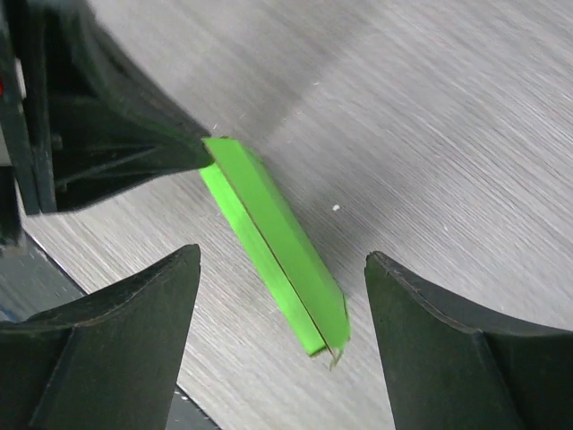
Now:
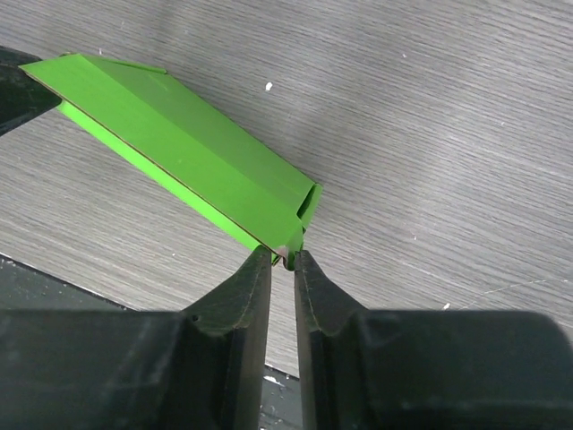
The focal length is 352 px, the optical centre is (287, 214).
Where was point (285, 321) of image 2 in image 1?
[268, 403]
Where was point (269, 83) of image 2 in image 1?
[337, 205]
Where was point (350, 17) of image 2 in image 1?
[415, 184]
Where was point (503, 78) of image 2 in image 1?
[512, 273]
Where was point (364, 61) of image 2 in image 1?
[415, 219]
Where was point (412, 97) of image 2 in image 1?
[441, 260]
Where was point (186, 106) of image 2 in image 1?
[276, 204]
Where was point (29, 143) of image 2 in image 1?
hidden
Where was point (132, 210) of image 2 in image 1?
hidden
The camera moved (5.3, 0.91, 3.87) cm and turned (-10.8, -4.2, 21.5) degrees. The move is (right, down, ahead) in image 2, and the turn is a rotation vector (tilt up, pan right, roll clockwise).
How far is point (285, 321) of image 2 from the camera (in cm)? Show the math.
In image 1: (268, 403)
Lens distortion: small
Corrected for the turn = (268, 403) rotated by (10.8, 4.2, -21.5) degrees = (348, 316)
Parallax in x = 348 − 285 = 63 px
Pixels from centre = 348 − 287 = 61 px
Depth = (focal length × move right − pixels from centre × move ahead) ÷ parallax = (352 × 5.3 − 61 × 3.87) ÷ 63 = (1865.6 − 236.07) ÷ 63 = 1629.53 ÷ 63 = 25.9 cm
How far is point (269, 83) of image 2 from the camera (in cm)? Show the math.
In image 1: (337, 205)
Lens distortion: small
Corrected for the turn = (337, 205) rotated by (10.8, 4.2, -21.5) degrees = (345, 115)
Parallax in x = 345 − 269 = 76 px
Pixels from centre = 345 − 287 = 58 px
Depth = (focal length × move right − pixels from centre × move ahead) ÷ parallax = (352 × 5.3 − 58 × 3.87) ÷ 76 = (1865.6 − 224.46) ÷ 76 = 1641.14 ÷ 76 = 21.6 cm
